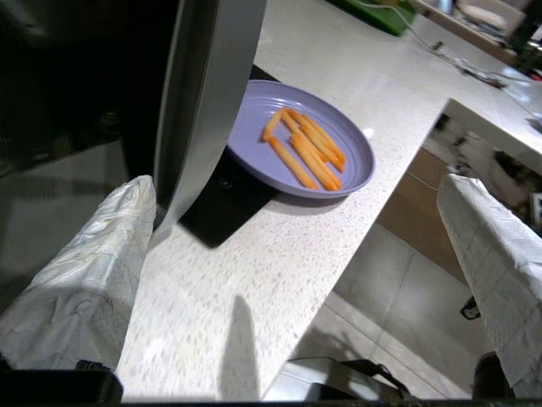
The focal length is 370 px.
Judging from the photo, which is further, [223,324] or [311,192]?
[311,192]

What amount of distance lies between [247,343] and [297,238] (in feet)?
0.397

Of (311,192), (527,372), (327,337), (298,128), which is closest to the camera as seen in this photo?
(527,372)

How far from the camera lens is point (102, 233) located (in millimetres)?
87

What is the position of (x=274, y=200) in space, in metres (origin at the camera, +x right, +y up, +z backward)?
(0.004, 0.003, -0.380)

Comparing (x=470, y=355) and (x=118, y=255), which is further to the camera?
(x=470, y=355)

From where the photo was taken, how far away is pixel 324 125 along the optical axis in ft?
1.594

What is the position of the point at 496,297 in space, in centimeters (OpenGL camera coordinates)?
(5.4, -2.3, -8.8)

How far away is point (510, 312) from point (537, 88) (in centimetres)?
116.9

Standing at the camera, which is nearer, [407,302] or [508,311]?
[508,311]

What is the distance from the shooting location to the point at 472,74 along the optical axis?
0.921 meters

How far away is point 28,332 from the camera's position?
63 millimetres

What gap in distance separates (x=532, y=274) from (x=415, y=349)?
136.9cm

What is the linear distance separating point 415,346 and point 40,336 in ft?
4.664

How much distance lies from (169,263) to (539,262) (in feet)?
0.827

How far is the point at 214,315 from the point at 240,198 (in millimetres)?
124

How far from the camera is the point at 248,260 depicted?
1.044 ft

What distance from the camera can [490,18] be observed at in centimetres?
246.9

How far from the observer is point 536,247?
86mm

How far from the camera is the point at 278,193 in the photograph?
1.264 ft

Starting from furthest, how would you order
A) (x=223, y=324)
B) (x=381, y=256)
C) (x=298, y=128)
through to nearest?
1. (x=381, y=256)
2. (x=298, y=128)
3. (x=223, y=324)

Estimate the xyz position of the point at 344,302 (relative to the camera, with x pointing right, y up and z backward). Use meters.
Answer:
(0.259, -0.348, -1.287)

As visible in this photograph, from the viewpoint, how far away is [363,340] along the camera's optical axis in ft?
3.990
